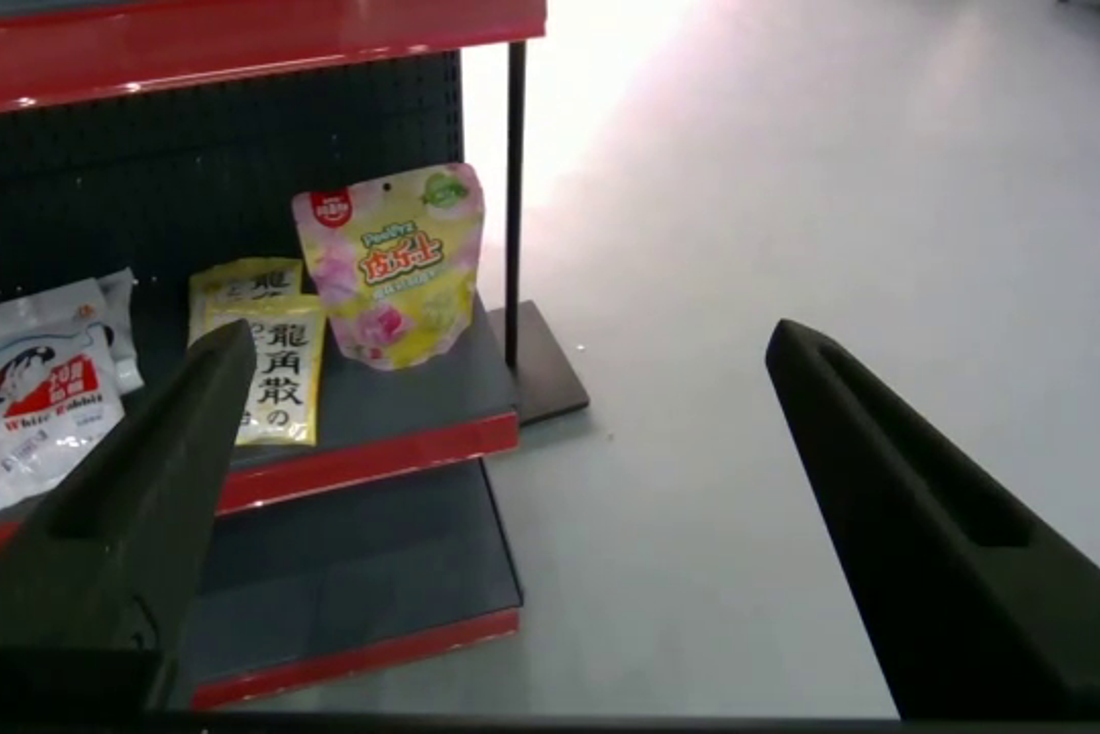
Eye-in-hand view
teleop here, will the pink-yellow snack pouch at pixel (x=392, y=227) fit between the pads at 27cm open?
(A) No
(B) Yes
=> B
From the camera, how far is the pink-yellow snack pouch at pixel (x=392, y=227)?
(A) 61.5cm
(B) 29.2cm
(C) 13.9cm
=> A
